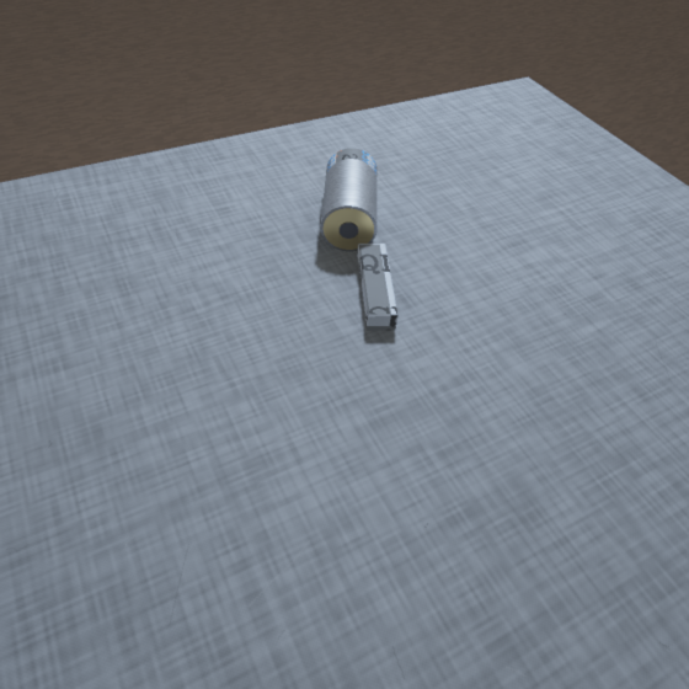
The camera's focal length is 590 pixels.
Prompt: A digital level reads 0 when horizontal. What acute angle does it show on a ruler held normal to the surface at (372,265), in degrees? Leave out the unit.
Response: 90

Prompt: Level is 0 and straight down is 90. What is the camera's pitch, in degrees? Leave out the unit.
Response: 49

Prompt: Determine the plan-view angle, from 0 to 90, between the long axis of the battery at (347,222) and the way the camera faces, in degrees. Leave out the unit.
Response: 2

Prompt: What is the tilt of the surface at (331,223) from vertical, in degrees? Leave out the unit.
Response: 1

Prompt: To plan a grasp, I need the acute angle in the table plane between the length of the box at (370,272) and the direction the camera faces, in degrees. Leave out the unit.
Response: 8

